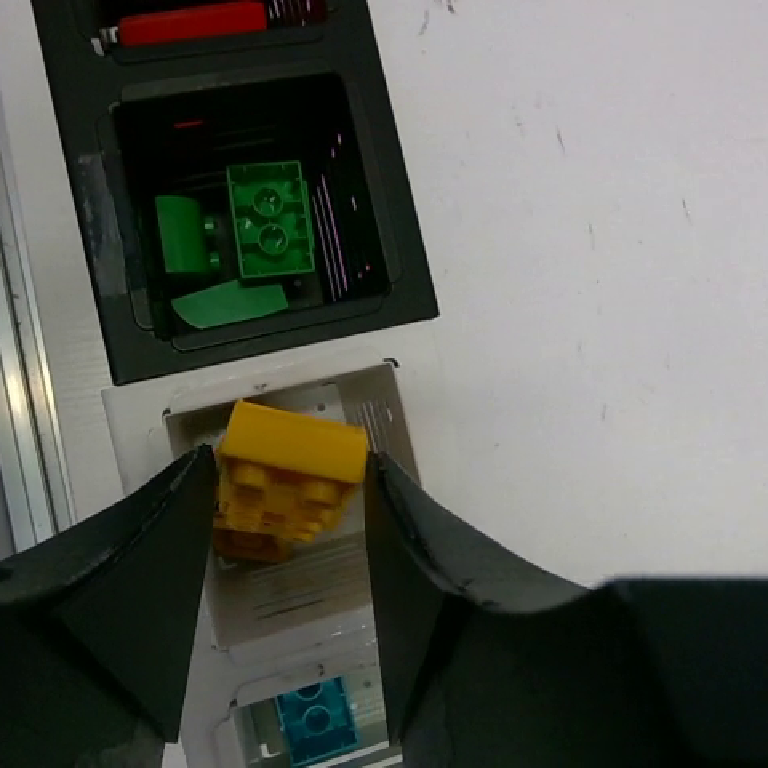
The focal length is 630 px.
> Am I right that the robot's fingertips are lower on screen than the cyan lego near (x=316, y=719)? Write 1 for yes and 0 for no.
0
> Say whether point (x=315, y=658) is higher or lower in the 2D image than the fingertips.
lower
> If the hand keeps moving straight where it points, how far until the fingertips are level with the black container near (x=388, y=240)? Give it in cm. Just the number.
8.5
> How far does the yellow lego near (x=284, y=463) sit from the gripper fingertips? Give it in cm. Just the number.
0.2
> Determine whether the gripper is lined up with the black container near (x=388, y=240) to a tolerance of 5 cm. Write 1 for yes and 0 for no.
1
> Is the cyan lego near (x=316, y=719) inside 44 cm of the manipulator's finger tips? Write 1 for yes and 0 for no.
1
